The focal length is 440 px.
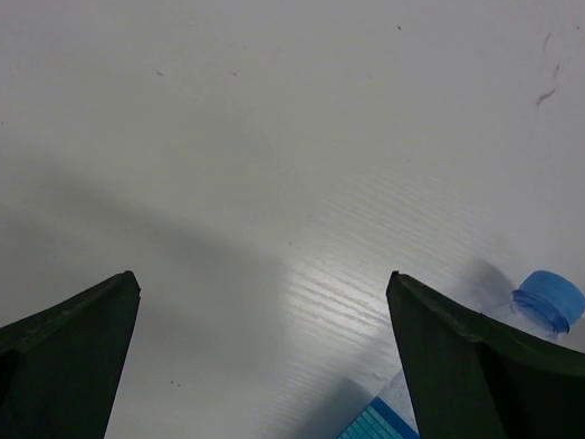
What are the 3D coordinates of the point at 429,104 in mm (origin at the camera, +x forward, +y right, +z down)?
(281, 87, -73)

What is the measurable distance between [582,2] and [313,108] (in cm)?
20.9

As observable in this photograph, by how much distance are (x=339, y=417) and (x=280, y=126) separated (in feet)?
0.57

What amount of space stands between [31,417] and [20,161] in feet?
0.63

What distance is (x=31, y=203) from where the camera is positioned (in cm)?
23.3

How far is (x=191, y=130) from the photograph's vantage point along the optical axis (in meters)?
0.25

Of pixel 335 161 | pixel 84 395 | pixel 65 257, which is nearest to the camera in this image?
pixel 84 395

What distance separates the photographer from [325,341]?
253 mm

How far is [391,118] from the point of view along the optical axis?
0.904 ft

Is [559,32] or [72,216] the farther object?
[559,32]

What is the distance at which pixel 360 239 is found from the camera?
26.3 cm

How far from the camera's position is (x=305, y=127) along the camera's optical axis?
0.27 metres

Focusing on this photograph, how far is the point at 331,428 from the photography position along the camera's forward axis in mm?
248

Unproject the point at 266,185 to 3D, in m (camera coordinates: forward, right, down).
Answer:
(0.257, -0.016, -0.019)

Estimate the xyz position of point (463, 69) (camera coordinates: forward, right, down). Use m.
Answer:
(0.288, 0.111, -0.097)

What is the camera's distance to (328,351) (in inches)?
9.95

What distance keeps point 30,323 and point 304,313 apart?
0.565 ft

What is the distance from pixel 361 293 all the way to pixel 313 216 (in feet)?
0.18

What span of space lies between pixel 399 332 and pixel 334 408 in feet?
0.43

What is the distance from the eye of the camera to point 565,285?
0.781ft

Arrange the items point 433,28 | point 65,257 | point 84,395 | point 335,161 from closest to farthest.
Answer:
point 84,395 → point 65,257 → point 335,161 → point 433,28

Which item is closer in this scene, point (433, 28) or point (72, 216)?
point (72, 216)

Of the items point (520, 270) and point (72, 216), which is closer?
point (72, 216)
